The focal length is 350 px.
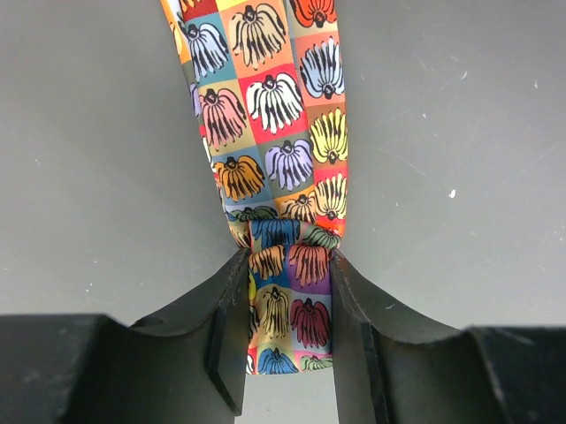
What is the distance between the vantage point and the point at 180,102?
0.129 m

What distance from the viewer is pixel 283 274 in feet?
0.421

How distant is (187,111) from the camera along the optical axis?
0.130m

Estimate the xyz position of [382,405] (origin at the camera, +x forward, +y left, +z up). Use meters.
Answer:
(0.065, -0.018, -0.036)

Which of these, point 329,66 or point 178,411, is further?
point 329,66

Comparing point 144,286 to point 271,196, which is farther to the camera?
point 144,286

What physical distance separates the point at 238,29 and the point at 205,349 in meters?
0.101

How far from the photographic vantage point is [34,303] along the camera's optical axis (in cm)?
16.4

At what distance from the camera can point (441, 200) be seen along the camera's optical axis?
0.141 metres

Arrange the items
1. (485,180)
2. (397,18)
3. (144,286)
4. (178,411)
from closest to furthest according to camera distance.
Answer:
(178,411) → (397,18) → (485,180) → (144,286)

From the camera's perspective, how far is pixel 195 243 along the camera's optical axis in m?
0.150

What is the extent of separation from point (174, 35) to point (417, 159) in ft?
0.332

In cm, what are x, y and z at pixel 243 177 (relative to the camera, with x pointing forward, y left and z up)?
(12.6, 1.6, 1.3)

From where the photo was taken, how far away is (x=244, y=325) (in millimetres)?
118

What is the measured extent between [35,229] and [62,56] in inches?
2.95

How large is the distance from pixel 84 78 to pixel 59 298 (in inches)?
4.06

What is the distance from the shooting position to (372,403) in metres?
0.066

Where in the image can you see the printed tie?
[274,115]
